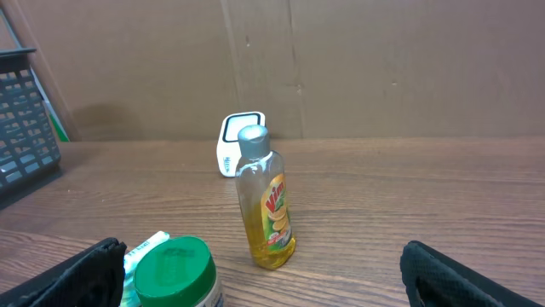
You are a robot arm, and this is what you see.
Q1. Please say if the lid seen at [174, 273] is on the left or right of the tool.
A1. Left

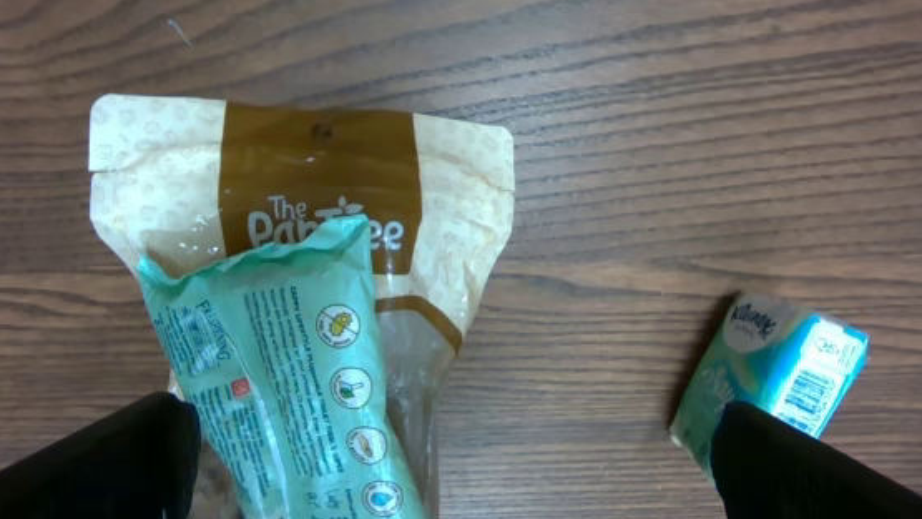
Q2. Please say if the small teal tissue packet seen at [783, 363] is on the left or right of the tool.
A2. Right

